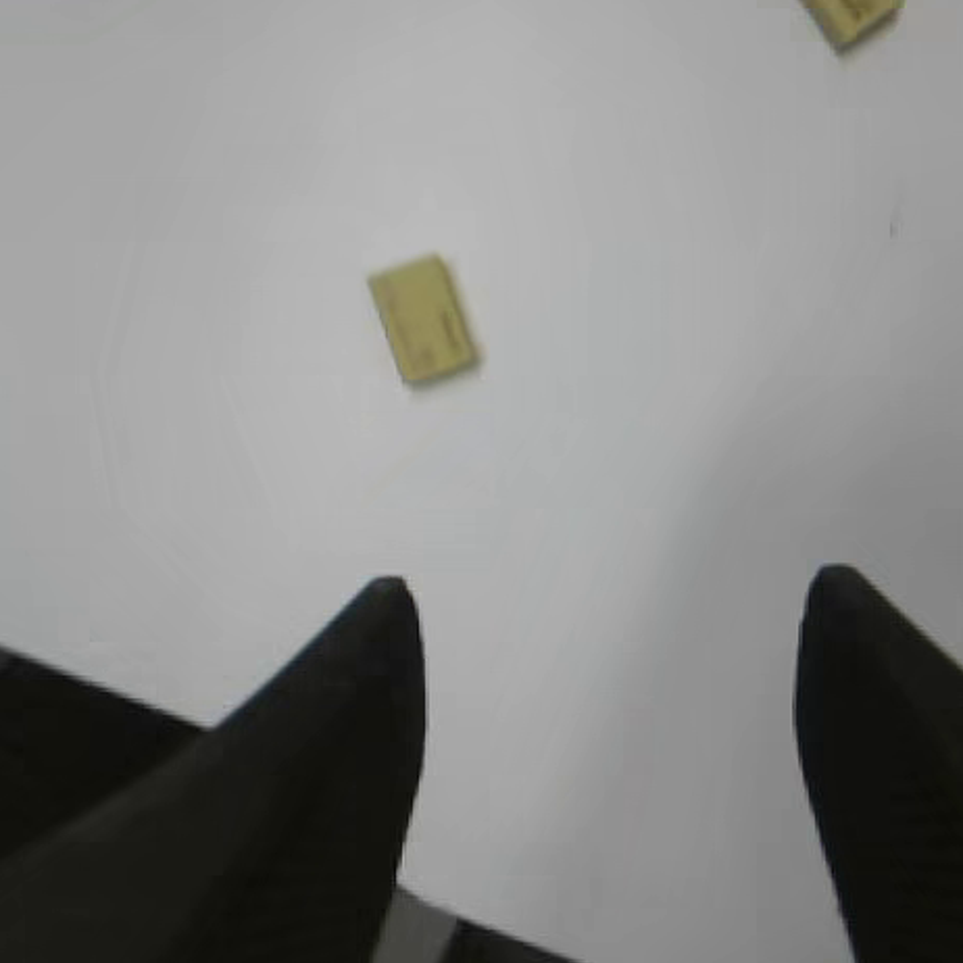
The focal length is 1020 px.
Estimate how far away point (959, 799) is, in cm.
7.5
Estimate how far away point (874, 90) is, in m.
0.292
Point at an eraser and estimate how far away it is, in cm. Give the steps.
Pixel: (426, 319)
Opposite edges: (385, 335), (464, 308)
Size in pixels = √((464 − 385)² + (335 − 308)²) = 83 px
True size ≈ 2.3 cm
Depth = focal length × true size ÷ size in pixels = 1020 × 2.3 ÷ 83 = 28.3 cm
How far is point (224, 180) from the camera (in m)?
0.287
